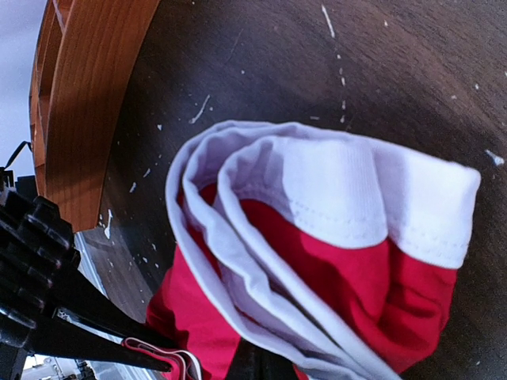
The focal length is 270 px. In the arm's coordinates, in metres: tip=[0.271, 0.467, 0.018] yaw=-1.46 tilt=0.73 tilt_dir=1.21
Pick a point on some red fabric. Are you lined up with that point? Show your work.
Red fabric: pixel (393, 297)
Spot straight below the gripper: (273, 323)
Offset right in the picture ≈ 0.044 m
Offset up in the picture ≈ 0.027 m
Picture right, in the arm's axes = (cos(yaw), sin(yaw)) = (cos(-1.46), sin(-1.46)) = (0.111, -0.994)
Picture up, in the arm's axes = (-sin(yaw), cos(yaw)) = (0.994, 0.111)
Move = offset right × picture right + offset up × picture up = 0.044 × (0.111, -0.994) + 0.027 × (0.994, 0.111) = (0.032, -0.041) m
Goal = tip + move = (0.271, 0.467) + (0.032, -0.041) = (0.303, 0.426) m
Length of the move = √(0.032² + (-0.041)²) = 0.052 m
Lined up (within 0.02 m)? 0.052 ≥ 0.02, so no
